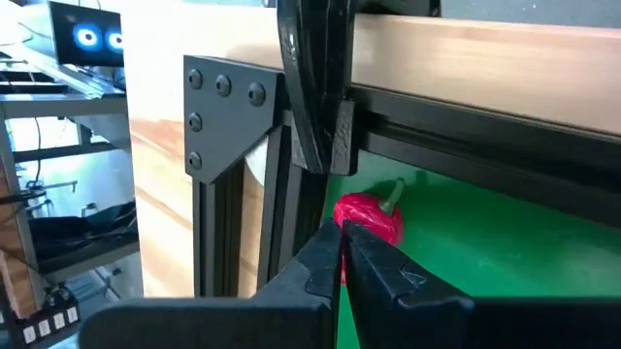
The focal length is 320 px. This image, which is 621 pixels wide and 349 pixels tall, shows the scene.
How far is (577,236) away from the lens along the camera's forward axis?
0.09m

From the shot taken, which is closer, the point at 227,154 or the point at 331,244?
the point at 331,244

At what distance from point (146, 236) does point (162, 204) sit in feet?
0.18

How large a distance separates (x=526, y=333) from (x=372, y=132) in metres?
0.07

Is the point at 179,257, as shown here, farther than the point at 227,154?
Yes

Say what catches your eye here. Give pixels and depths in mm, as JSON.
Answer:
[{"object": "black corner bracket", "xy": [223, 126], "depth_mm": 135}, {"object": "stem", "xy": [392, 198], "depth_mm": 116}]

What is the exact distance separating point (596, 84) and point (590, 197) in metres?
0.03

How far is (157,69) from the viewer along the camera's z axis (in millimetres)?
197

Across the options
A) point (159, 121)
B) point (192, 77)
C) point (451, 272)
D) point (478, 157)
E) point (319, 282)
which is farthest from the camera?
point (159, 121)

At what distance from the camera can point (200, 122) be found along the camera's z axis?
0.14 m

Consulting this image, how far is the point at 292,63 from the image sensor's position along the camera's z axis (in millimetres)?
90

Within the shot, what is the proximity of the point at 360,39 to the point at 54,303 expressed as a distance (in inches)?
57.60

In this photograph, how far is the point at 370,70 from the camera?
4.41 inches

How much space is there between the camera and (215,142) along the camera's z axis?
5.55 inches

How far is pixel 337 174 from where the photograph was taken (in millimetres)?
102

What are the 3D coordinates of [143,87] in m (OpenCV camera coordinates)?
(-0.116, -0.061, 0.213)

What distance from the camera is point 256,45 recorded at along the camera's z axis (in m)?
0.14

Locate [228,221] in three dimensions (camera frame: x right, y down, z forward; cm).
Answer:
(-4.6, 2.4, 17.1)
